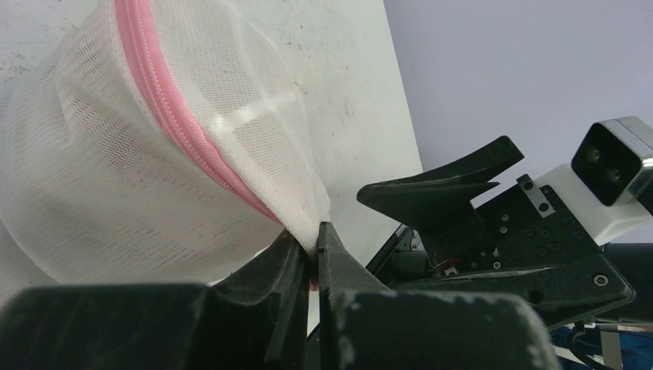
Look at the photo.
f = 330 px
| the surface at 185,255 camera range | 15.5 cm |
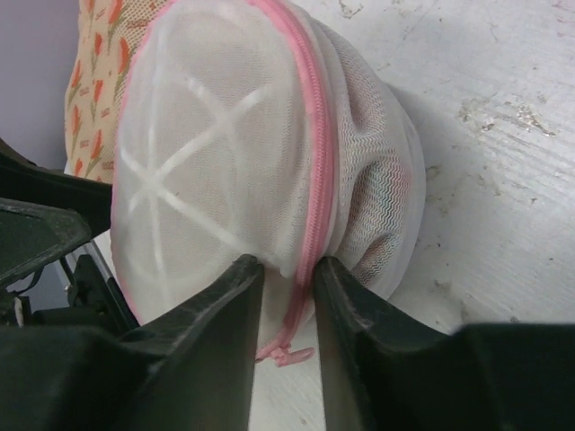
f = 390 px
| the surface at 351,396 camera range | 6.7 cm |
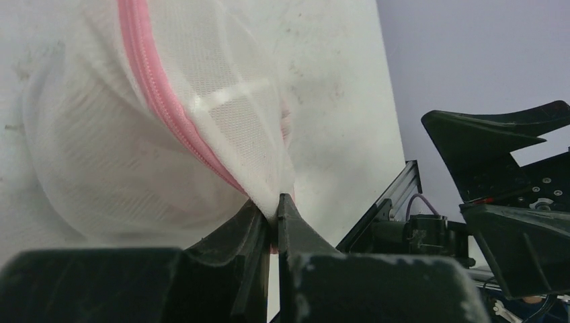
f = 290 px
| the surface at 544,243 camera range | 17.1 cm |
